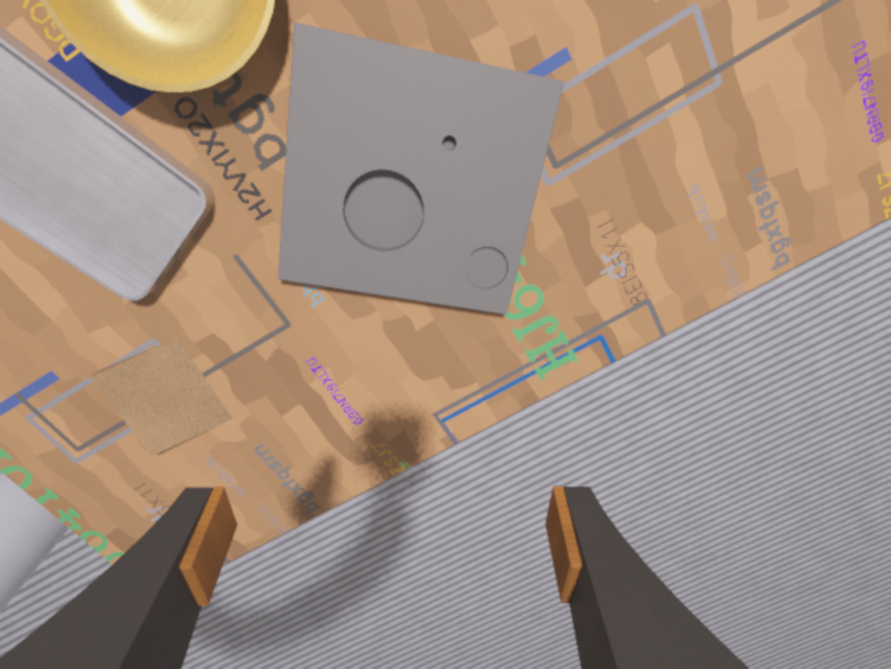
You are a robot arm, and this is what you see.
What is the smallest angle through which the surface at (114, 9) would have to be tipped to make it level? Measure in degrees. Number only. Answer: 34
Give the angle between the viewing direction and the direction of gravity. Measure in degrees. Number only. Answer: 24
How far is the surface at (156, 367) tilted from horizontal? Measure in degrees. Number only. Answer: 9
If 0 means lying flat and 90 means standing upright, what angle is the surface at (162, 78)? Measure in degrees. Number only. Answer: 64
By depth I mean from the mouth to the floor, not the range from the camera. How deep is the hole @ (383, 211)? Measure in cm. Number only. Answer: 0.9
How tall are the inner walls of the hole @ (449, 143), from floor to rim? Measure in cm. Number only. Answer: 0.6
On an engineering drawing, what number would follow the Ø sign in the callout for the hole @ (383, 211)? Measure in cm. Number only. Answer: 4.7
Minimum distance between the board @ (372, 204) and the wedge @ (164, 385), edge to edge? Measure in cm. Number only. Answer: 8.1
